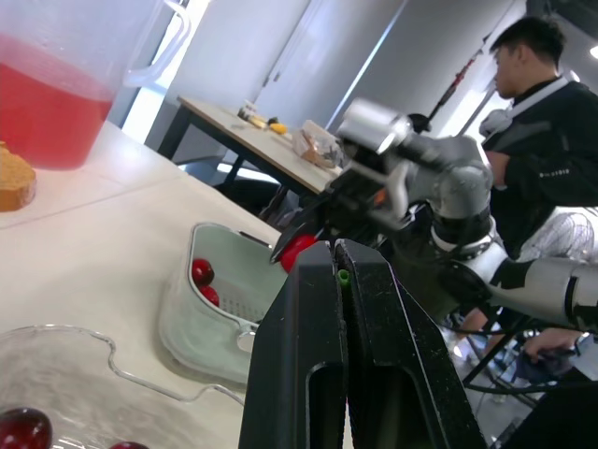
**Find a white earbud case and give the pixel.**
This photo doesn't show any white earbud case.

**How far away does the point at <99, 108> sit from the point where this was shot? Reply in plain English.**
I'd say 468 millimetres.

